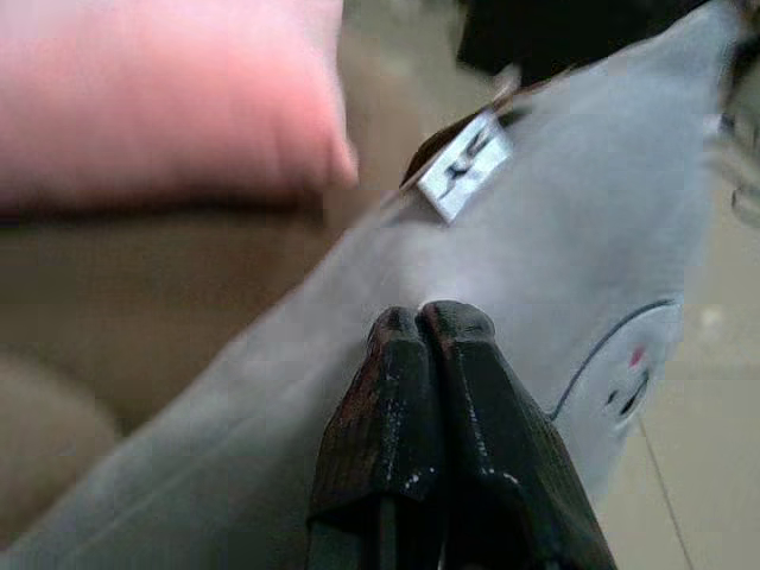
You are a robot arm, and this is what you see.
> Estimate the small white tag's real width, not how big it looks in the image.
0.5 in
